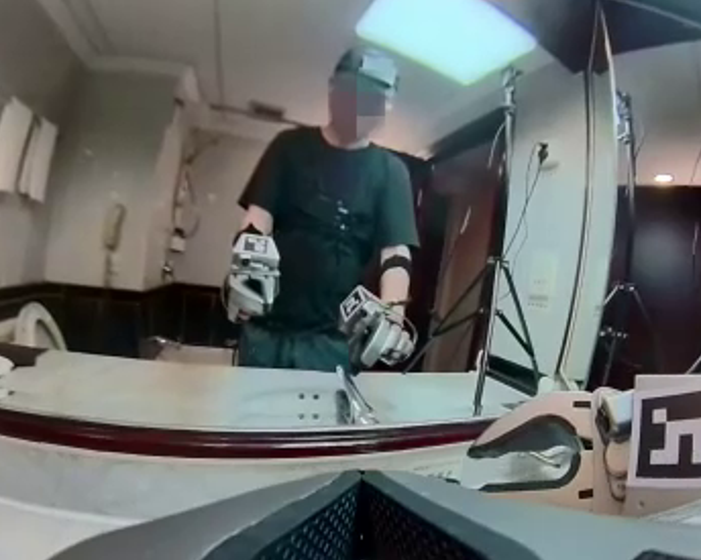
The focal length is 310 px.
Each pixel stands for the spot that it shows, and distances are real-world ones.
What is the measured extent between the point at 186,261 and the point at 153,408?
180.4 cm

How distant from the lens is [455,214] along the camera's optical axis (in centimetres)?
195.7

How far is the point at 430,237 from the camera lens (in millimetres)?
2142

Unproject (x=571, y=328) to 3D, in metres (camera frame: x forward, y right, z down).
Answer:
(0.842, 0.705, 0.141)

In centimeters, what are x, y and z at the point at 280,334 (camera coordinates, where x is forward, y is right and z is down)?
(93.9, -22.2, 17.1)

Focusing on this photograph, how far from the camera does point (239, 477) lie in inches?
11.56

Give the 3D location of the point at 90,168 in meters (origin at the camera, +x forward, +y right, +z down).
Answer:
(1.311, -1.346, -0.620)

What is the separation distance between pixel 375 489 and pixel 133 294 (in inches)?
71.97

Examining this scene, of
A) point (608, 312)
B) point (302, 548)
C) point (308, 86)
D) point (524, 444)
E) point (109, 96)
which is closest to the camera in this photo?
point (302, 548)

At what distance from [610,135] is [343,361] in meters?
1.16

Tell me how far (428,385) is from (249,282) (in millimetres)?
685

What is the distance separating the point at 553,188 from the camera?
0.98 m

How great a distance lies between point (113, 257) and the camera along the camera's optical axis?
140.1 cm

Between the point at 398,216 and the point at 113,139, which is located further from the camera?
the point at 113,139

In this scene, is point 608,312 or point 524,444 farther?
point 608,312

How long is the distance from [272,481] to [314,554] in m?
0.30

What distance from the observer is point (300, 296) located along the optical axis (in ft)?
3.04

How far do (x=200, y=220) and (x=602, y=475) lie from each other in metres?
2.43

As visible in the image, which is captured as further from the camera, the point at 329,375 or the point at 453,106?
the point at 453,106

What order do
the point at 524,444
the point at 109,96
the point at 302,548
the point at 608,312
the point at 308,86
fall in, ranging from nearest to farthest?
the point at 302,548, the point at 524,444, the point at 608,312, the point at 109,96, the point at 308,86

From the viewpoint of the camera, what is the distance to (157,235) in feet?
5.43

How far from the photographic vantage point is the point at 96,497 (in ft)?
0.78

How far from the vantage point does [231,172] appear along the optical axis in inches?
86.49
